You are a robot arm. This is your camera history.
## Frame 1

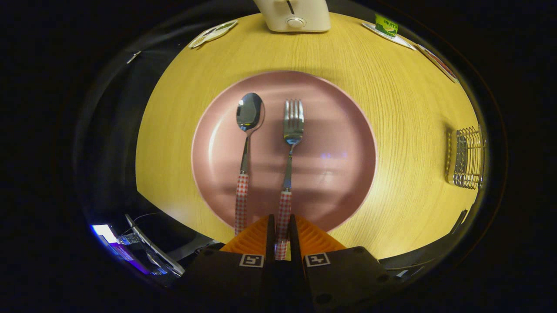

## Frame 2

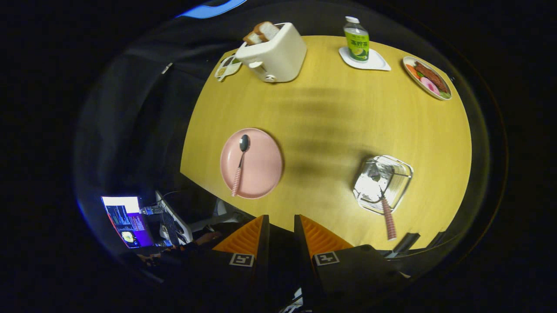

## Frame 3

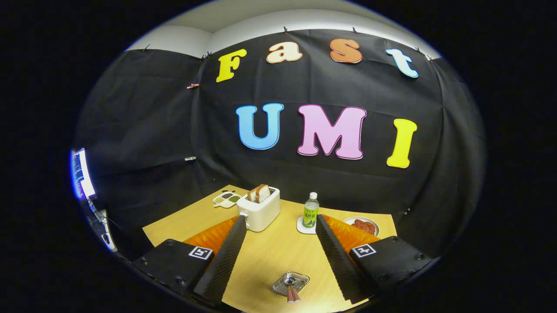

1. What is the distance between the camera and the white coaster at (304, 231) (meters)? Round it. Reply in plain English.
Looking through the camera, the white coaster at (304, 231) is about 0.54 meters away.
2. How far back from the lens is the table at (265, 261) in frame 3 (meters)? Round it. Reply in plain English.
The depth of the table at (265, 261) in frame 3 is 0.39 meters.
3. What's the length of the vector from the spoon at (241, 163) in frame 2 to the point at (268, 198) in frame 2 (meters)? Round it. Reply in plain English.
A straight line from the spoon at (241, 163) in frame 2 to the point at (268, 198) in frame 2 would be 0.14 meters long.
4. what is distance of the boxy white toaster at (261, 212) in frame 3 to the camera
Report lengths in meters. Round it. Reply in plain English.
Looking through the camera, the boxy white toaster at (261, 212) in frame 3 is about 0.52 meters away.
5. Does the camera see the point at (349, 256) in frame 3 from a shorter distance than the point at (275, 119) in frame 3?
yep
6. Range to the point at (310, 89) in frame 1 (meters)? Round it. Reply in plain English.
The estimated depth of the point at (310, 89) in frame 1 from the camera is 0.15 meters.
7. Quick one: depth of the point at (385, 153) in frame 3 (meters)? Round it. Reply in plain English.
The camera is separated from the point at (385, 153) in frame 3 by 0.58 meters.
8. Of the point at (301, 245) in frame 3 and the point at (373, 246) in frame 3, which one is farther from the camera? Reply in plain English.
Depth comparison of the point at (373, 246) in frame 3 and the point at (301, 245) in frame 3: the farther is the point at (301, 245) in frame 3.
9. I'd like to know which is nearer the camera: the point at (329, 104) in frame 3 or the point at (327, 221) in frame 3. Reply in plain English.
In the depth comparison of the point at (329, 104) in frame 3 and the point at (327, 221) in frame 3, the closer one is the point at (327, 221) in frame 3.
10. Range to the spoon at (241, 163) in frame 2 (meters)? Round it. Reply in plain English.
The z-distance from the camera to the spoon at (241, 163) in frame 2 is 0.41 meters.
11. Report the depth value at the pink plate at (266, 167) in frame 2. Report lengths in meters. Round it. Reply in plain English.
The camera's distance to the pink plate at (266, 167) in frame 2 comes out to 0.38 meters.
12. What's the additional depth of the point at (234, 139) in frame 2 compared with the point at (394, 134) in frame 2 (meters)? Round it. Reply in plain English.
The depth gap between the point at (394, 134) in frame 2 and the farther point at (234, 139) in frame 2 is 0.17 meters.
